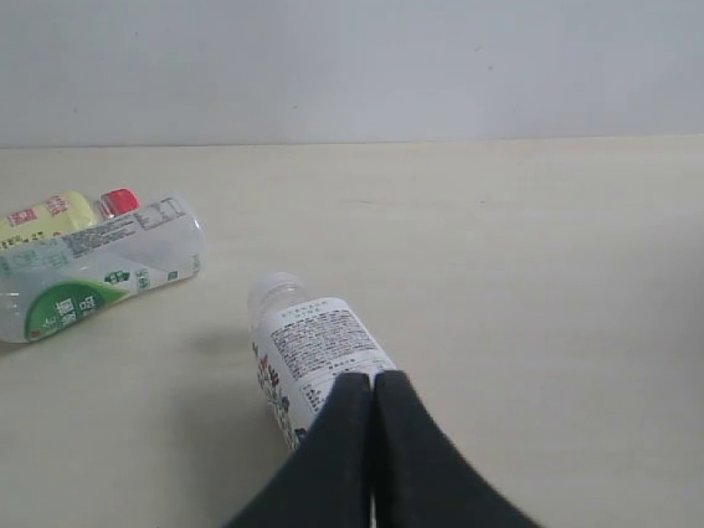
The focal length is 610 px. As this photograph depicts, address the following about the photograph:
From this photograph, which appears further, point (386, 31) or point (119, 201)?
point (386, 31)

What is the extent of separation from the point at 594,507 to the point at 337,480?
280 mm

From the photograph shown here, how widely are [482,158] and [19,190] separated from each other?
46.9 centimetres

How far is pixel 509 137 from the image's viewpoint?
687mm

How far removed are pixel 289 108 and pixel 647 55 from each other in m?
0.38

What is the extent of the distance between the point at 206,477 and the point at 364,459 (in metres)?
0.27

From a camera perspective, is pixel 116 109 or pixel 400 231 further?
pixel 116 109

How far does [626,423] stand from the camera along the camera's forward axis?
356 mm

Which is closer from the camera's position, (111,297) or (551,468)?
(551,468)

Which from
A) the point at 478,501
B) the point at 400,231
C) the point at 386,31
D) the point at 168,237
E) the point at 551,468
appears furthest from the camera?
the point at 386,31

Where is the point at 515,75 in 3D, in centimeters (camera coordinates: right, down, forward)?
(17.4, -20.0, 64.3)

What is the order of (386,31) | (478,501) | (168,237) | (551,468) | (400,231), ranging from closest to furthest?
(478,501), (551,468), (168,237), (400,231), (386,31)

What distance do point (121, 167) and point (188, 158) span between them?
6.9 centimetres

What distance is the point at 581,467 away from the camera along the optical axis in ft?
1.09

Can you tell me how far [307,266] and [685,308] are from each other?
28.2cm

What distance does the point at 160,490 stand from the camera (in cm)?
32.8

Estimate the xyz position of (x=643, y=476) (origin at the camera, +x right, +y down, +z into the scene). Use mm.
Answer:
(154, 112, 327)

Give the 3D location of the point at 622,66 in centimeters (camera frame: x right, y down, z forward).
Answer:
(28.2, -20.6, 63.3)

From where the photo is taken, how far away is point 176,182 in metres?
0.62

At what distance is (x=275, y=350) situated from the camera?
32.4 centimetres

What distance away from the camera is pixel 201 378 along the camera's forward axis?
39.4 cm

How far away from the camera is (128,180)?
2.053 ft

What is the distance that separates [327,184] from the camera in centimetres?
61.1
